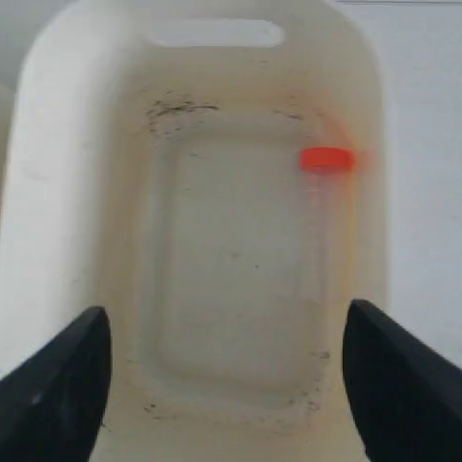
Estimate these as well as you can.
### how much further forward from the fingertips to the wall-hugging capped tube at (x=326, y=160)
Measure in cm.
20.8

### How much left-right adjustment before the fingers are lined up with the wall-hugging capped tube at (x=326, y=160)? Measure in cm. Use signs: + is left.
-7.0

